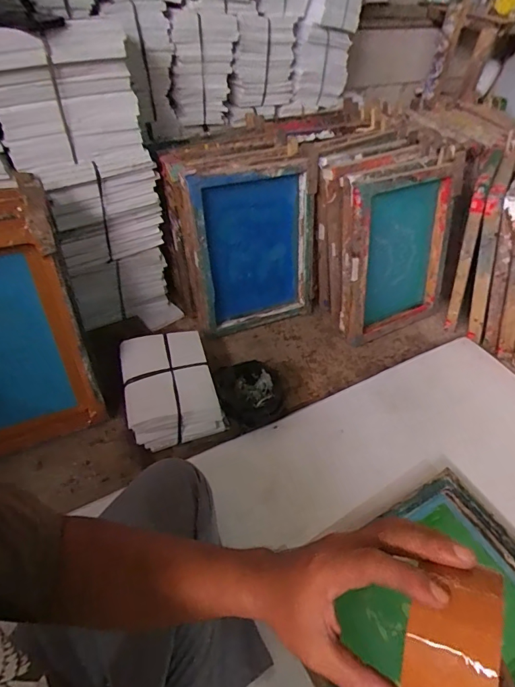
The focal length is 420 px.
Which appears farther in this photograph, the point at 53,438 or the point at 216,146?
the point at 216,146

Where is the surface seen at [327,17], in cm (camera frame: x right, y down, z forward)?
(19.1, -88.3, 113.2)

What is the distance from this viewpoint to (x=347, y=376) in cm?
112.8

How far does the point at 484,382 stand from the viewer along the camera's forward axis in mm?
1058

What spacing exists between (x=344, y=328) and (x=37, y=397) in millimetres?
821

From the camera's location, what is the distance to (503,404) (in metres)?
1.017

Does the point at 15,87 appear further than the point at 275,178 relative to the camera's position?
No

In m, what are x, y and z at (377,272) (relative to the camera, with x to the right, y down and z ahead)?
(0.343, -0.201, 1.187)

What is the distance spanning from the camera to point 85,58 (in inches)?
29.95

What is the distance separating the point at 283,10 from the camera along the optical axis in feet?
3.540

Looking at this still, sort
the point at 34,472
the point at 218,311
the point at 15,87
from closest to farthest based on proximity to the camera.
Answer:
the point at 15,87
the point at 34,472
the point at 218,311

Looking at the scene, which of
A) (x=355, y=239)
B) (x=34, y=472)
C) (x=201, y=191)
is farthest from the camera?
(x=355, y=239)

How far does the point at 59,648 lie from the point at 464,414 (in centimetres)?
91.0

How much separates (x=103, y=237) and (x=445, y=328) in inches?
39.63

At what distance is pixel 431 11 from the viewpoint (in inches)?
58.71

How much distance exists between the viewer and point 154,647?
1.860 ft

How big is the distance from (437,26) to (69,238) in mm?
1527

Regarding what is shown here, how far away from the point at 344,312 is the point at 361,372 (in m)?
0.184

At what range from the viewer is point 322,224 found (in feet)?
3.794

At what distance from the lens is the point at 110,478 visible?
2.857ft

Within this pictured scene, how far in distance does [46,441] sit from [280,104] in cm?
111.9

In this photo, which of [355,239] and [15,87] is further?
[355,239]

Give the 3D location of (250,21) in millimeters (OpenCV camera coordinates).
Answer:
(-18, -805, 1042)
